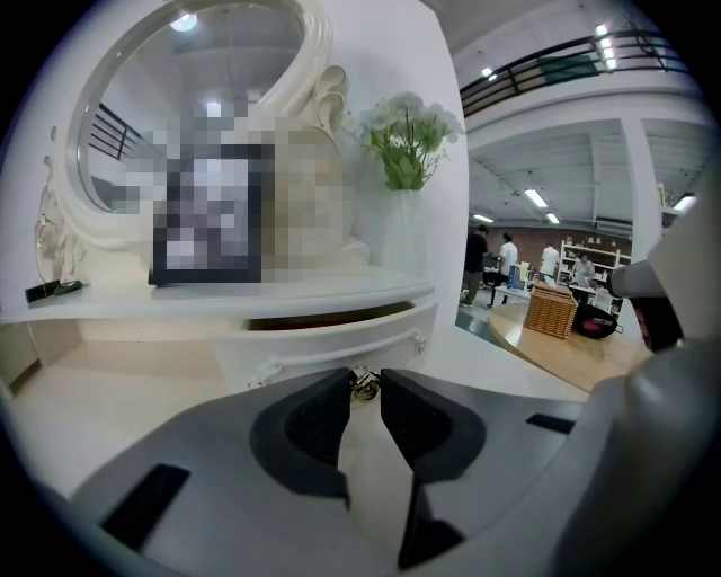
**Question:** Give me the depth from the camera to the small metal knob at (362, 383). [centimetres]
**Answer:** roughly 10.1 centimetres

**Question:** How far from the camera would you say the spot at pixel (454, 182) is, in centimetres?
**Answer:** roughly 34.7 centimetres

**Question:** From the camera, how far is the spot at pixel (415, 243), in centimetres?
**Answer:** roughly 24.9 centimetres

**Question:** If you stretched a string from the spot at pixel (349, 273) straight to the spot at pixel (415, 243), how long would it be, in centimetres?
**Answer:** roughly 12.0 centimetres

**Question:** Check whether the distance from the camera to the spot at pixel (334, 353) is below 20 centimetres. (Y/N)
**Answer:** Y

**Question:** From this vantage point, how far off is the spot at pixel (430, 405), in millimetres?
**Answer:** roughly 62 millimetres

